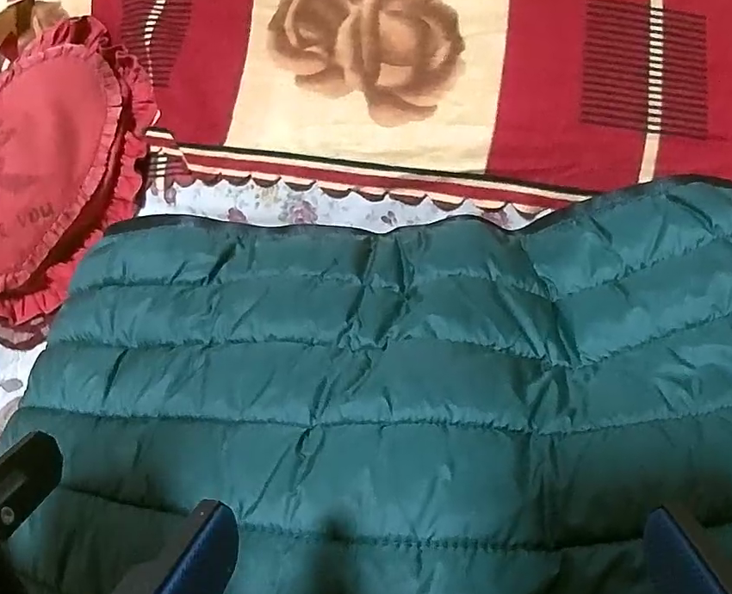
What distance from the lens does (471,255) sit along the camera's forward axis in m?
0.249

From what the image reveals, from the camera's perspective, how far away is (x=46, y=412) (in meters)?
0.238

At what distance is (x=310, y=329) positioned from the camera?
8.90 inches

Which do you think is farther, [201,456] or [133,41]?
[133,41]

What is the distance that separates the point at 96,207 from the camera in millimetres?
561

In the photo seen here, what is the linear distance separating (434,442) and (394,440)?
0.51 inches

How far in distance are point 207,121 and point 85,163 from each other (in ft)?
0.514

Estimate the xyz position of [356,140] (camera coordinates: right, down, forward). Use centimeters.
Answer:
(-1.2, -14.9, 49.1)

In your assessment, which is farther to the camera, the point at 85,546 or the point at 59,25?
the point at 59,25

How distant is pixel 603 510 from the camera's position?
141mm

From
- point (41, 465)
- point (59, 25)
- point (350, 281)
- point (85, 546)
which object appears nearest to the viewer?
point (41, 465)

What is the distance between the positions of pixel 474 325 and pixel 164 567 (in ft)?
0.519

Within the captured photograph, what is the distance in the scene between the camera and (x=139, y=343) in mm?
254

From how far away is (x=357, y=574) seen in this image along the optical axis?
14.1 cm

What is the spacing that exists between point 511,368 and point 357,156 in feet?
1.120

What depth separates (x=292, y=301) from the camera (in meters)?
0.242

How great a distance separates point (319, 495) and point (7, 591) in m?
0.102

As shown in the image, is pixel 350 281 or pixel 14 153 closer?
pixel 350 281

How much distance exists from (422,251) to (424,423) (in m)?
0.107

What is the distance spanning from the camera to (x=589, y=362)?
20.4cm

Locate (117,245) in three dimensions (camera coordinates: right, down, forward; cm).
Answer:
(-15.7, -3.6, 31.0)

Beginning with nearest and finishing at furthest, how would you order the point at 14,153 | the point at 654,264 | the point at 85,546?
1. the point at 85,546
2. the point at 654,264
3. the point at 14,153

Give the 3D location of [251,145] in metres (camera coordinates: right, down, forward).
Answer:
(-0.120, -0.157, 0.525)
